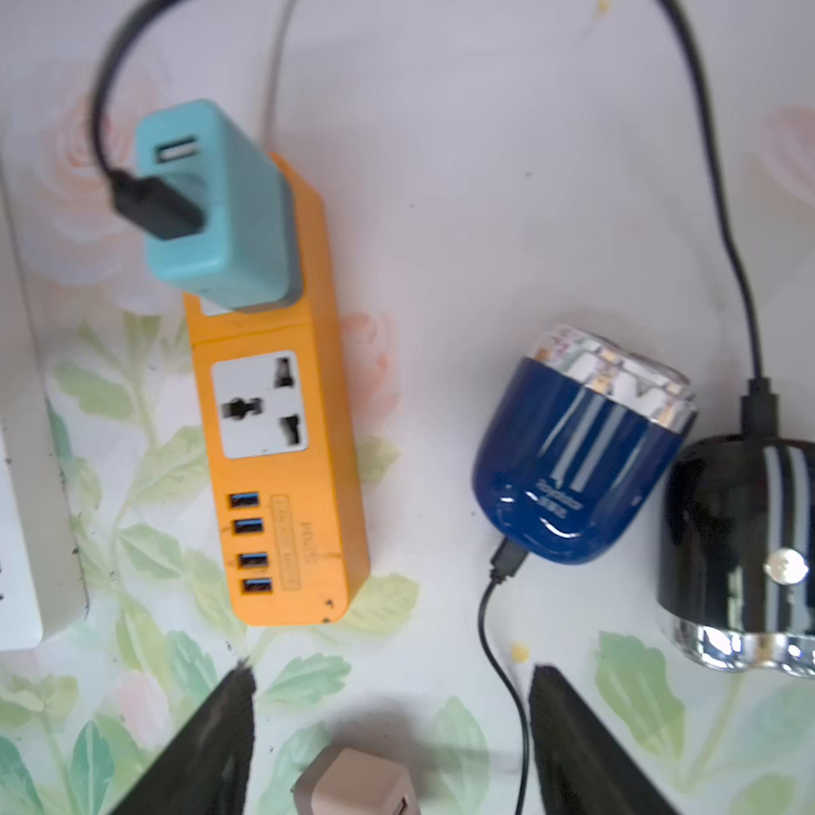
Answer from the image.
Q: Tell me whether the orange power strip at (288,496) sits left of the fingers. True or false?
A: true
Q: The orange power strip at (288,496) — depth?
A: around 17.1 centimeters
